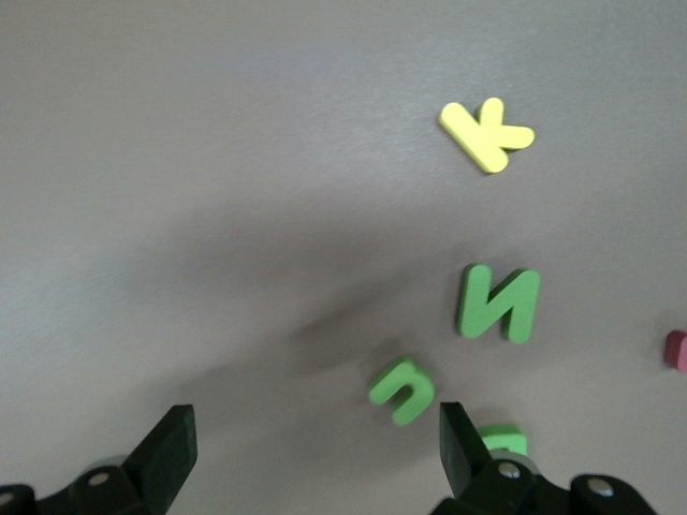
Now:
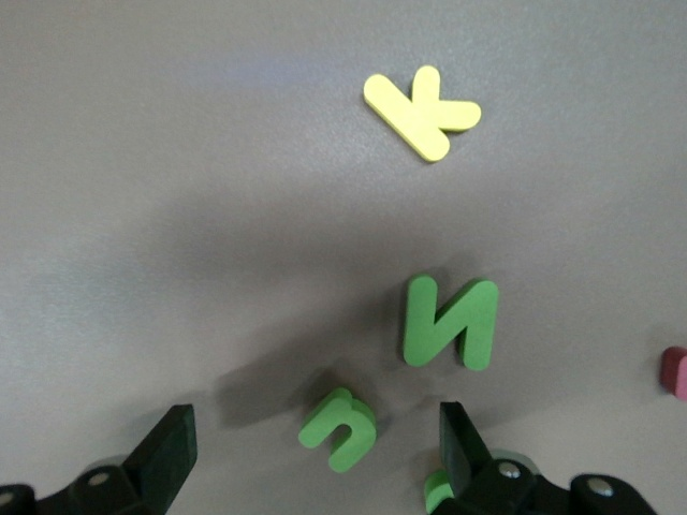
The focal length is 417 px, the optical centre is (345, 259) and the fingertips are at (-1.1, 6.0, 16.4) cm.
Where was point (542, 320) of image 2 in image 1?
[573, 303]
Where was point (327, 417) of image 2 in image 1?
[393, 379]
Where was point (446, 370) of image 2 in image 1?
[494, 342]
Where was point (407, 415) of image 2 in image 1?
[460, 379]
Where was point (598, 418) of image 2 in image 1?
[613, 387]
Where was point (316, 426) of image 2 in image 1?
[383, 386]
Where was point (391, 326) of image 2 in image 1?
[451, 305]
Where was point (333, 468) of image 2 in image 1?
[396, 421]
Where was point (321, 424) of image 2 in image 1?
[388, 385]
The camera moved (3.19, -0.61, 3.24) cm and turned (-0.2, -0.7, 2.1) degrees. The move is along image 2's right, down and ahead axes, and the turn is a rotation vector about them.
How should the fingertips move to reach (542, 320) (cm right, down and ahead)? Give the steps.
Match in image 1: (573, 303)
Lens distortion: small
With the camera's turn undone = (573, 303) rotated by (0.2, 0.7, -2.1) degrees = (581, 293)
Parallax in x = 581 − 542 = 39 px
Pixels from centre = 581 − 345 = 236 px
Depth = (focal length × move right − pixels from centre × move ahead) / parallax = (417 × 3.19 − 236 × 3.24) / 39 = (1330.23 − 764.64) / 39 = 565.59 / 39 = 14.5 cm
Right of the camera = (x − centre x) × depth / focal length = (542 − 345) × 14.5 / 417 = 6.9 cm
Down from the camera = (y − centre y) × depth / focal length = (320 − 259) × 14.5 / 417 = 2.1 cm
From the fingertips = (right, down, depth) − fingertips = (6.9, 2.1, 14.5) − (-1.1, 6.0, 16.4) = (8.0, -3.9, -1.9) cm
Between the fingers? no
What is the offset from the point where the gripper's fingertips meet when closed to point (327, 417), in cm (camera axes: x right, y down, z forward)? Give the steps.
Match in image 1: (393, 379)
Lens distortion: small
With the camera's turn undone = (393, 379) rotated by (0.2, 0.7, -2.1) degrees = (402, 376)
Parallax in x = 402 − 327 = 75 px
Pixels from centre = 402 − 345 = 57 px
Depth = (focal length × move right − pixels from centre × move ahead) / parallax = (417 × 3.19 − 57 × 3.24) / 75 = (1330.23 − 184.68) / 75 = 1145.55 / 75 = 15.3 cm
Right of the camera = (x − centre x) × depth / focal length = (327 − 345) × 15.3 / 417 = -0.7 cm
Down from the camera = (y − centre y) × depth / focal length = (417 − 259) × 15.3 / 417 = 5.8 cm
From the fingertips = (right, down, depth) − fingertips = (-0.7, 5.8, 15.3) − (-1.1, 6.0, 16.4) = (0.4, -0.2, -1.1) cm
Between the fingers? yes
